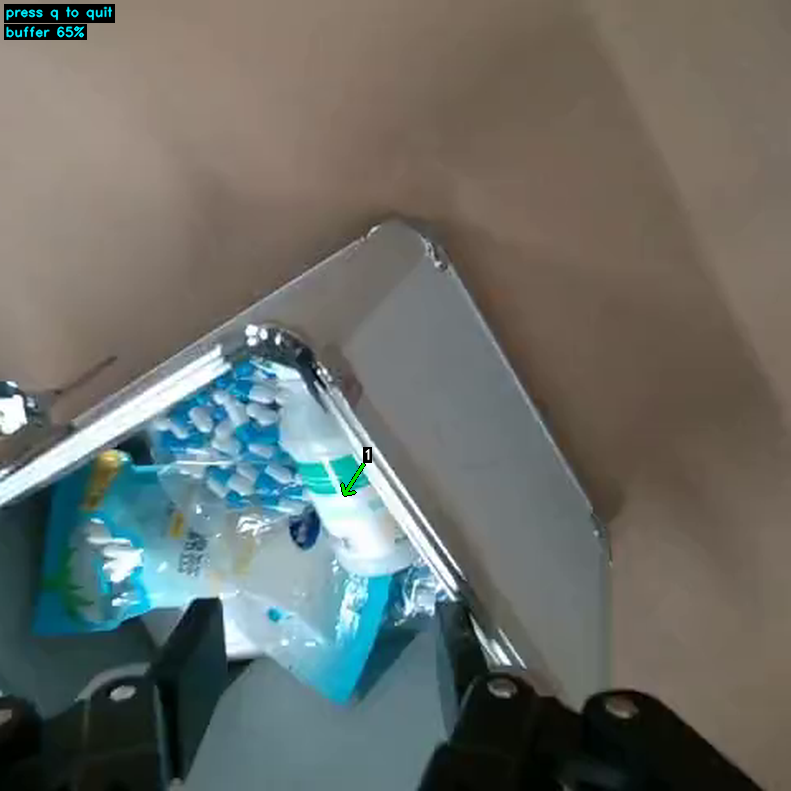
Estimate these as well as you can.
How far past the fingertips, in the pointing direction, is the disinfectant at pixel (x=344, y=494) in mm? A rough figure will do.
74

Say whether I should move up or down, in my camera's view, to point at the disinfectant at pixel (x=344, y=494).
up

